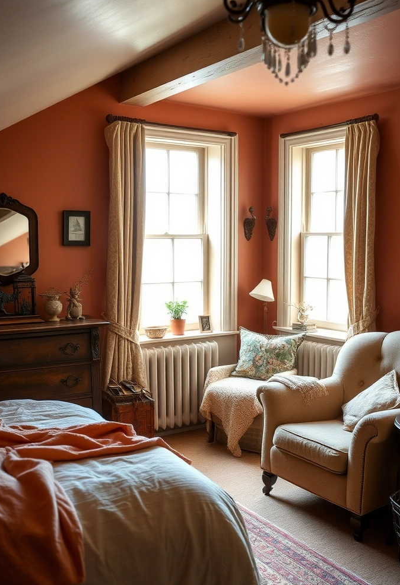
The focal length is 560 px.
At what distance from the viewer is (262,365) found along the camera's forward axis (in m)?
4.70

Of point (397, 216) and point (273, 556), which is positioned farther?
point (397, 216)

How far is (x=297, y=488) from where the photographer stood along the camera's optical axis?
12.5 feet

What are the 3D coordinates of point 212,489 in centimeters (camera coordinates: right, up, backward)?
(5, -76, -214)

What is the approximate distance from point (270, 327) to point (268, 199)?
1256 mm

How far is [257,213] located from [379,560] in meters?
3.38

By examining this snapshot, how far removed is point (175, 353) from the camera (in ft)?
15.7

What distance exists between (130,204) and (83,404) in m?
1.61

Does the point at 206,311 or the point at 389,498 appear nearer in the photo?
the point at 389,498

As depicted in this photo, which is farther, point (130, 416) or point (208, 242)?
point (208, 242)

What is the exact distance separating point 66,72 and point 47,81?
13 cm

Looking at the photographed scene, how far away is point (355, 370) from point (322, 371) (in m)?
0.87

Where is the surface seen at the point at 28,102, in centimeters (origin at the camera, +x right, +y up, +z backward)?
(-96, 106, -312)

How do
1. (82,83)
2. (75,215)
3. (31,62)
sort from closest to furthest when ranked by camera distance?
(31,62)
(82,83)
(75,215)

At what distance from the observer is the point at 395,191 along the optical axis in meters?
4.35

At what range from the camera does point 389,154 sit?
14.4ft

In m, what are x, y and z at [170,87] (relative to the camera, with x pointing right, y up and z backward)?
(-0.20, 1.42, -3.89)

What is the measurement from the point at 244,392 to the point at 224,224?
1638 mm

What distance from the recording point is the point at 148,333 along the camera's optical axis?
4772mm

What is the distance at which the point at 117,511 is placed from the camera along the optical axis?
75.5 inches

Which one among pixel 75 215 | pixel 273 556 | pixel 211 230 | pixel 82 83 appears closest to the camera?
pixel 273 556

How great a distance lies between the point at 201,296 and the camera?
5.35m

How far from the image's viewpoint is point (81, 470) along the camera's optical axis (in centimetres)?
217
